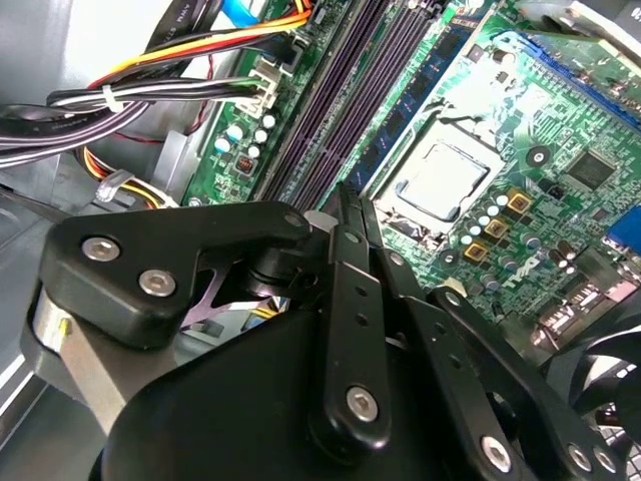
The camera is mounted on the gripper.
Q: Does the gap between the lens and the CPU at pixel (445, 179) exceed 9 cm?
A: yes
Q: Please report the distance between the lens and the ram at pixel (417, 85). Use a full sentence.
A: The estimated depth of the ram at pixel (417, 85) from the camera is 19.1 cm.
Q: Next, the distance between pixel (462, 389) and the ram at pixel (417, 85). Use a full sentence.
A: Pixel (462, 389) and the ram at pixel (417, 85) sit about 15.6 cm from each other.
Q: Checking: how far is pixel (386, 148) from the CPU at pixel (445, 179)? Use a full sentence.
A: In the real scene, pixel (386, 148) and the CPU at pixel (445, 179) are separated by 3.6 cm, point to point.
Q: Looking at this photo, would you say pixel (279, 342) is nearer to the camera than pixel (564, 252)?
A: yes
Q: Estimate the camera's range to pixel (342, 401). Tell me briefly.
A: The camera sees pixel (342, 401) at a depth of 6.1 cm.
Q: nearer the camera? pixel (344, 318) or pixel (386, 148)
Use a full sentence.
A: Between pixel (344, 318) and pixel (386, 148), the one more in the foreground is pixel (344, 318).
